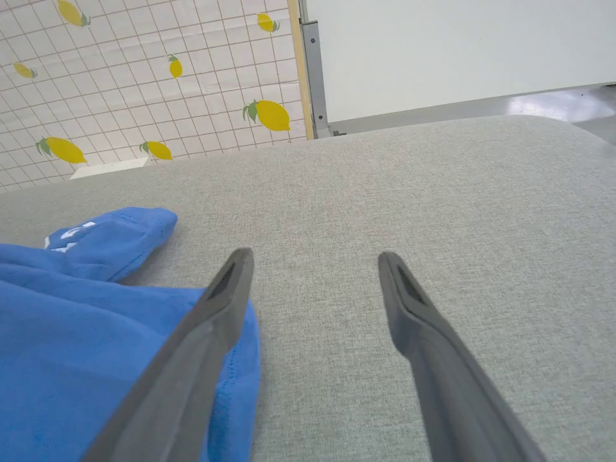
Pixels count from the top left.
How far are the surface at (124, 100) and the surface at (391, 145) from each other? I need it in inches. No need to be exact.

approximately 29 in

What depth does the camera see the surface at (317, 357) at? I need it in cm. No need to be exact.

approximately 17 cm

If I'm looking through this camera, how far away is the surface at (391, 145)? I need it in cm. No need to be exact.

approximately 35 cm

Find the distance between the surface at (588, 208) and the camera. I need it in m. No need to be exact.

approximately 0.24 m

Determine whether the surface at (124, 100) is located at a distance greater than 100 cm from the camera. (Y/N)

N

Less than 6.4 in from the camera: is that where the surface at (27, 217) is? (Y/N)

N

